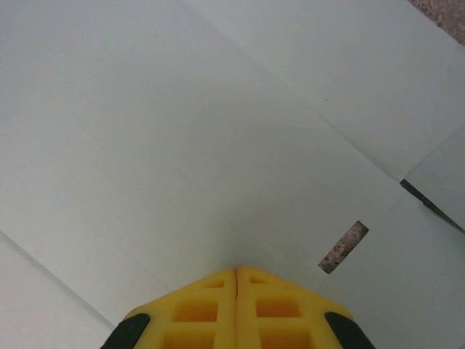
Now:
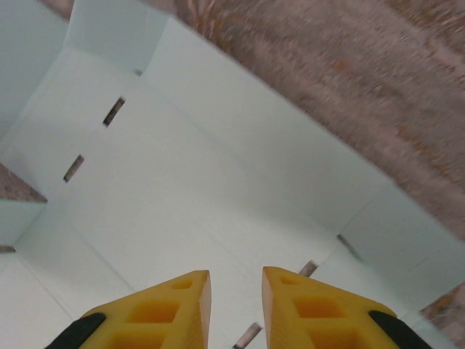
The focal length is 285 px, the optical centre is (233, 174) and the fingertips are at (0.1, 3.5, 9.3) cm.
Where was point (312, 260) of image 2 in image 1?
[359, 221]
